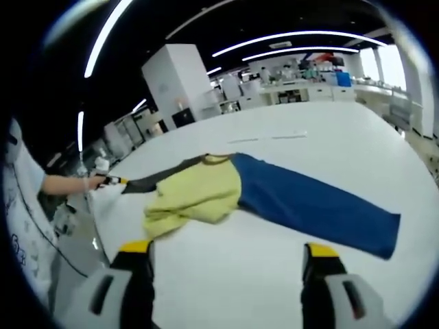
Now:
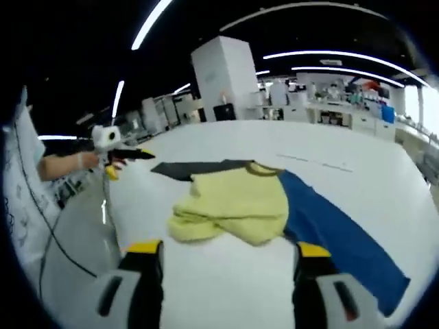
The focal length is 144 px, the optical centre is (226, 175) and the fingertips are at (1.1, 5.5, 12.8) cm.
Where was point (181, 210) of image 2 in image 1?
[148, 211]
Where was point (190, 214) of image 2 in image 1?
[156, 212]
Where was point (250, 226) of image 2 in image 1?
[208, 208]
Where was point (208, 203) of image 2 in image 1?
[169, 199]
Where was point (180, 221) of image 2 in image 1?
[150, 220]
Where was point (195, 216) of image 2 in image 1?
[160, 213]
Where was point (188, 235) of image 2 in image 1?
[159, 231]
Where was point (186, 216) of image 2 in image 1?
[153, 215]
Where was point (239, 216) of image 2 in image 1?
[197, 202]
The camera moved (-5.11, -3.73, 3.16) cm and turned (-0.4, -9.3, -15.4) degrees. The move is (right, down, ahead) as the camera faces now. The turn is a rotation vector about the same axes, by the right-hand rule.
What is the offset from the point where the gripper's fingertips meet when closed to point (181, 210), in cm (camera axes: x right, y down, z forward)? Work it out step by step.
In image 1: (148, 211)
Lens distortion: significant, but it mostly cancels in the depth
Corrected for the turn = (148, 211) rotated by (0.4, 9.3, 15.4) degrees = (170, 190)
Parallax in y = 190 − 210 = -20 px
Pixels from centre = 190 − 175 = 15 px
Depth = (focal length × move down − pixels from centre × move ahead) / parallax = (144 × (-3.73) − 15 × 3.16) / (-20) = (-537.12 − 47.4) / (-20) = -584.52 / (-20) = 29.2 cm
Right of the camera ≈ -9.6 cm
Down from the camera ≈ 7.5 cm
From the fingertips = (right, down, depth) − fingertips = (-9.6, 7.5, 29.2) − (1.1, 5.5, 12.8) = (-10.7, 2.0, 16.4) cm
If I closed now, would that point be between the fingertips? no
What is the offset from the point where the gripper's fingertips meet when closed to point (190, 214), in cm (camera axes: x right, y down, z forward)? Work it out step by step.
In image 1: (156, 212)
Lens distortion: significant, but it mostly cancels in the depth
Corrected for the turn = (156, 212) rotated by (0.4, 9.3, 15.4) degrees = (176, 193)
Parallax in y = 193 − 214 = -21 px
Pixels from centre = 193 − 175 = 18 px
Depth = (focal length × move down − pixels from centre × move ahead) / parallax = (144 × (-3.73) − 18 × 3.16) / (-21) = (-537.12 − 56.88) / (-21) = -594 / (-21) = 28.3 cm
Right of the camera ≈ -7.4 cm
Down from the camera ≈ 8.0 cm
From the fingertips = (right, down, depth) − fingertips = (-7.4, 8.0, 28.3) − (1.1, 5.5, 12.8) = (-8.5, 2.5, 15.5) cm
If I closed now, would that point be between the fingertips? no
